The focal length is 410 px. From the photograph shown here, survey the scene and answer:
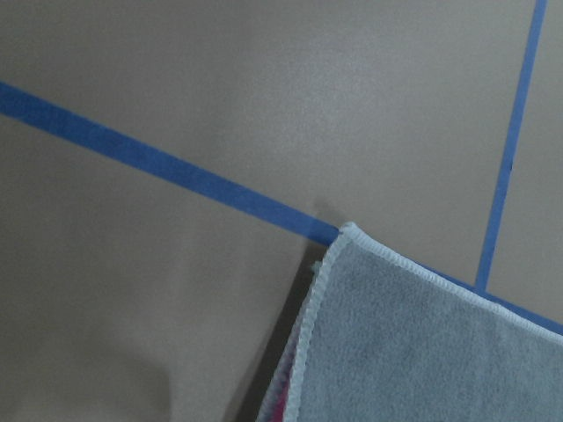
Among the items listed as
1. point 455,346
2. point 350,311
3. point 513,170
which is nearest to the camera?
point 350,311

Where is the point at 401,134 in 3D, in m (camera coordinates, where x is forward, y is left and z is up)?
(0.210, -0.062, 0.040)

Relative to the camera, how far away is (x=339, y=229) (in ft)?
0.629

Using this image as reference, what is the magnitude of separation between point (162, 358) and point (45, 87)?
0.352 feet

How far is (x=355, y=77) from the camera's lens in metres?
0.199

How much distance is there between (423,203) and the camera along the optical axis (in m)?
0.215

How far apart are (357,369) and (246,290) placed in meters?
0.066

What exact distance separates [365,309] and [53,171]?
5.60 inches

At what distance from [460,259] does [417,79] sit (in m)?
0.101

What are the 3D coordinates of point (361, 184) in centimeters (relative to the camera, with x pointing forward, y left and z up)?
(19.8, -3.9, 1.4)

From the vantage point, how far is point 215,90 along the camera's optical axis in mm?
169

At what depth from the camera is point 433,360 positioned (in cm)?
20.8

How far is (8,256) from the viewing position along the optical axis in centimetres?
13.6

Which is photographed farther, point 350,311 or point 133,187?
point 350,311

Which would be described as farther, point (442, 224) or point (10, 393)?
point (442, 224)

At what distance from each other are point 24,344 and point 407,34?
0.722ft

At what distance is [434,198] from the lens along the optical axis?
218 mm

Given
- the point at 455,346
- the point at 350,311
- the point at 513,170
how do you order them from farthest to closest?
the point at 513,170 > the point at 455,346 > the point at 350,311

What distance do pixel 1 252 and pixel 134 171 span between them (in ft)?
0.167

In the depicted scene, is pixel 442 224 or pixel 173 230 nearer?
pixel 173 230

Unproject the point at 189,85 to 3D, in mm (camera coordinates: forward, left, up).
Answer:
(164, 37, 51)

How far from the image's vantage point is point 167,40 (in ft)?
0.528

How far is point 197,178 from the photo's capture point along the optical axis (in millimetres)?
164
